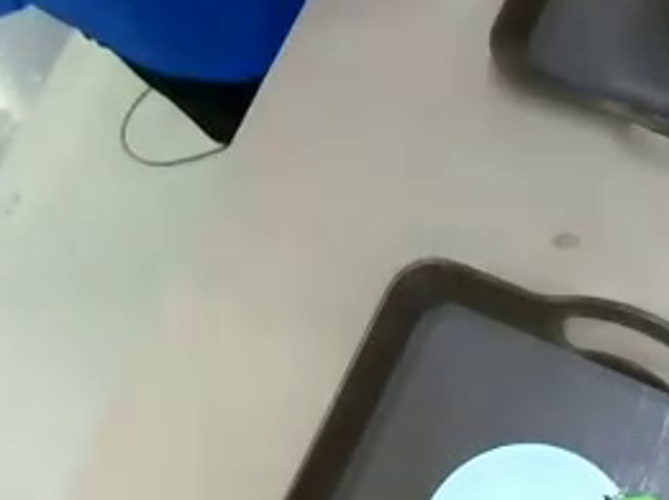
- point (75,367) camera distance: 1.34 metres.
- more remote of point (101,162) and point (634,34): Point (101,162).
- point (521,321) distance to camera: 0.52 metres.
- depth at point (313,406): 0.53 metres.
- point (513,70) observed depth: 0.55 metres.
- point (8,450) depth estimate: 1.33 metres.
